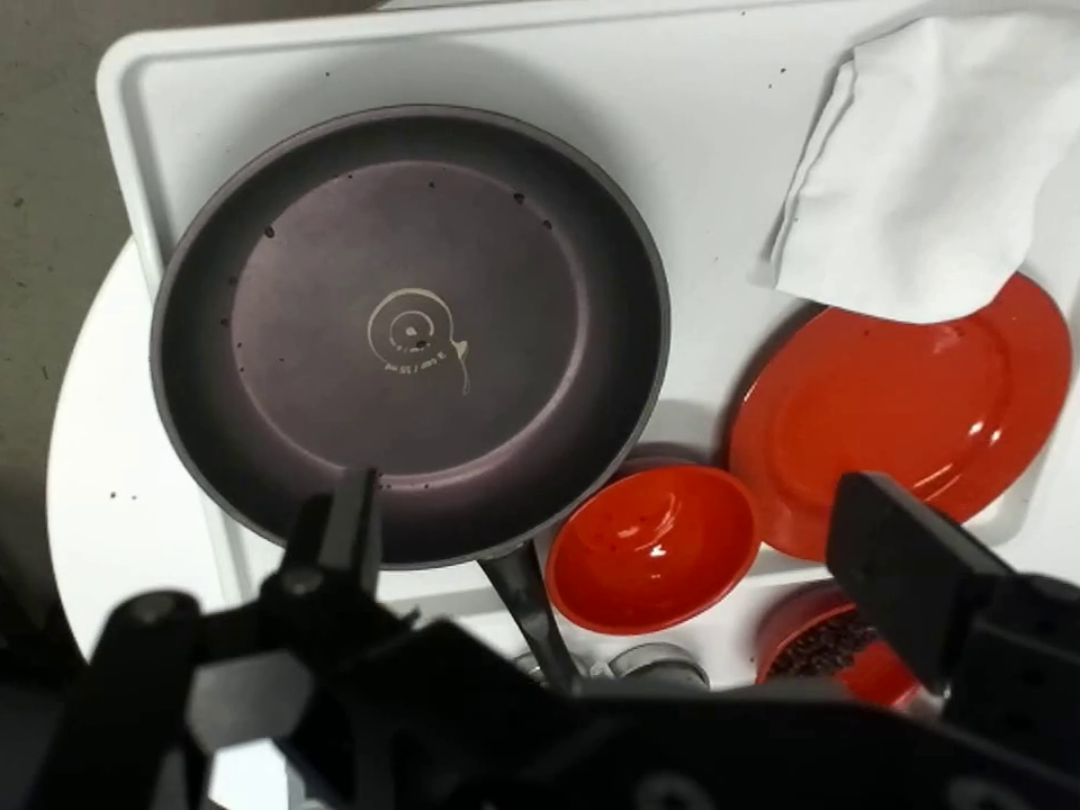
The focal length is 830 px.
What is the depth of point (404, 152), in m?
0.487
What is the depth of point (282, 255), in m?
0.511
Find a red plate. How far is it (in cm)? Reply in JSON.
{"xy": [908, 416], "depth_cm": 63.8}
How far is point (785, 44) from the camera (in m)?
0.490
